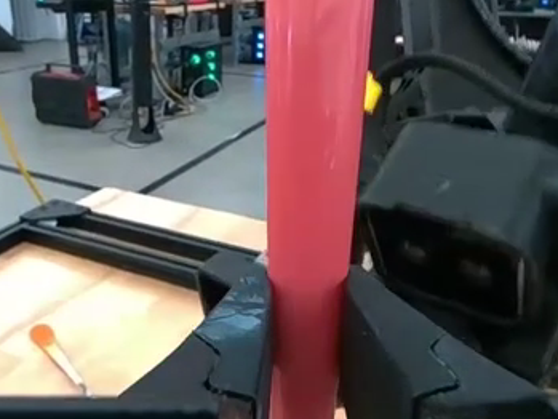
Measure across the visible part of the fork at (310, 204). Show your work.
Actual size ≈ 1.5 cm
Edges: (268, 204), (356, 204)
Size in pixels = 356 - 268 = 88 px
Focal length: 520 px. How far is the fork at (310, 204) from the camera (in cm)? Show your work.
Distance from the camera = focal length × actual size / size in pixels = 520 × 1.5 / 88 = 8.9 cm
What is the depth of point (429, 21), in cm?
25.9
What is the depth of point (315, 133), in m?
0.08
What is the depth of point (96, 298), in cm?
51.3
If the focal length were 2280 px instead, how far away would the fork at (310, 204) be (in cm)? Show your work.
Distance from the camera = focal length × actual size / size in pixels = 2280 × 1.5 / 88 = 38.9 cm
